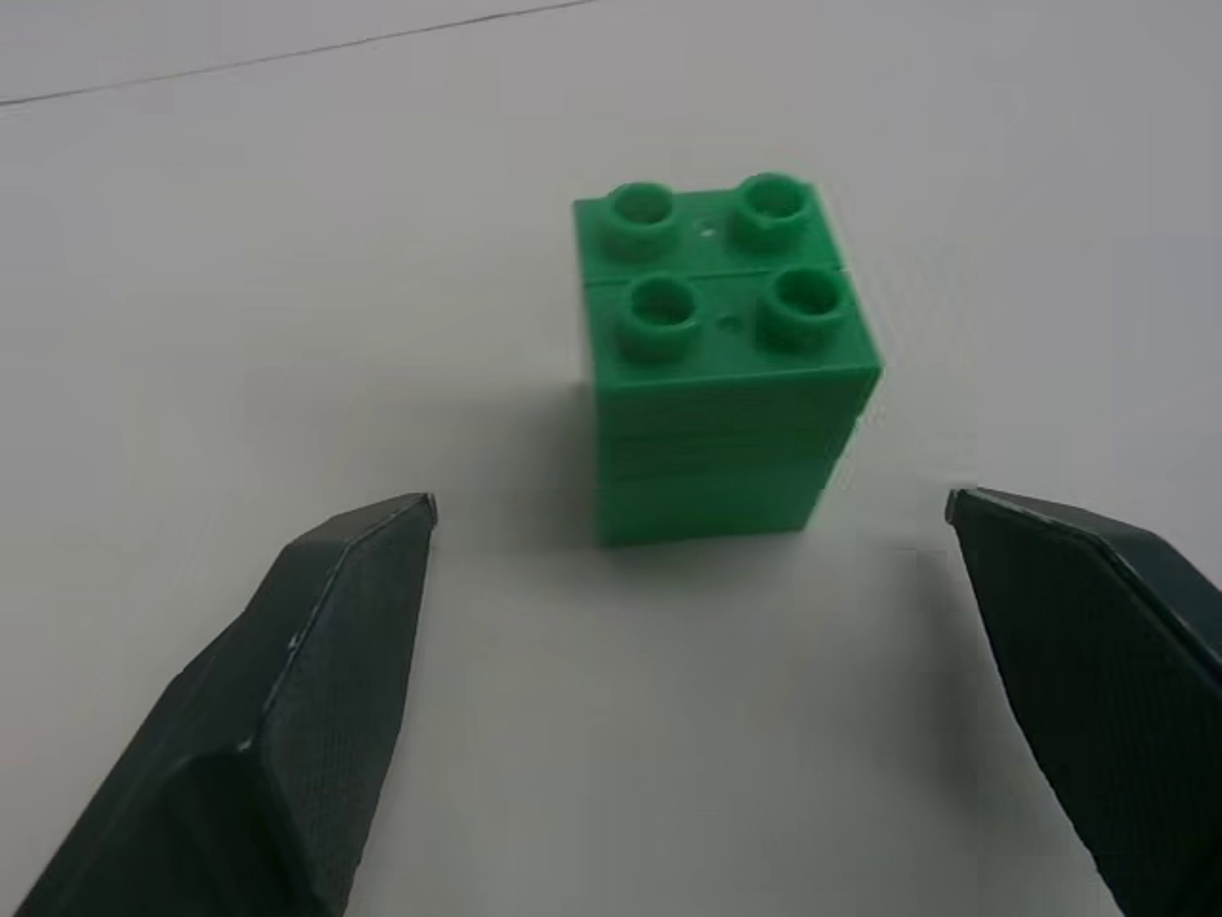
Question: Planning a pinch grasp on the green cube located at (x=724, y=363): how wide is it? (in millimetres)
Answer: 32 mm

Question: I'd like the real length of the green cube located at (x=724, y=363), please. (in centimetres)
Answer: 4.8 cm

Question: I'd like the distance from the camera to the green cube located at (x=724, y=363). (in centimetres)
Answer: 8.5 cm

